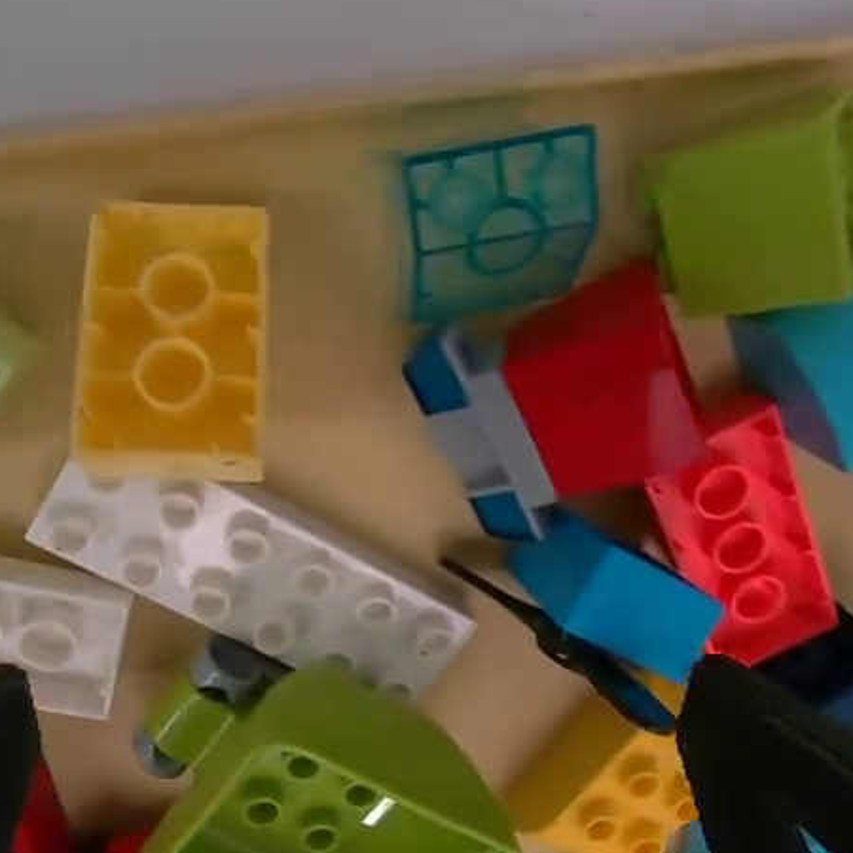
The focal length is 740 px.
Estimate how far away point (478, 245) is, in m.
0.125
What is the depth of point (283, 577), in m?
0.163
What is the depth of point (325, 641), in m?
0.169
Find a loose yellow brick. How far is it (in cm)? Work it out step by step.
Pixel: (171, 400)
Opposite edges: (165, 479), (174, 206)
Size in the image = sqrt((174 - 165)^2 + (479 - 206)^2) = 273 px
True size: about 5.0 cm
Distance = focal length * true size / size in the image = 740 * 5.0 / 273 = 13.6 cm
